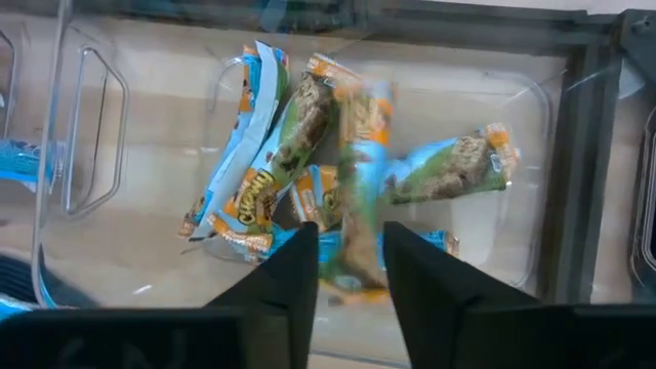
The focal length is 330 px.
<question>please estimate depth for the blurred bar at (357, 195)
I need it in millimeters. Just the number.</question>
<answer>185</answer>
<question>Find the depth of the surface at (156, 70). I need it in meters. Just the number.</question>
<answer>0.246</answer>
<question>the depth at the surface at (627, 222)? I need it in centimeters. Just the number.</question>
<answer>19.0</answer>
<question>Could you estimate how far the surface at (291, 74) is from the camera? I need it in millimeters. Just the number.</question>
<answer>230</answer>
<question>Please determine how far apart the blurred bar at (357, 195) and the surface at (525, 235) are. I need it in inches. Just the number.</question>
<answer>4.5</answer>
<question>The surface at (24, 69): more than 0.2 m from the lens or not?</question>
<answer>yes</answer>
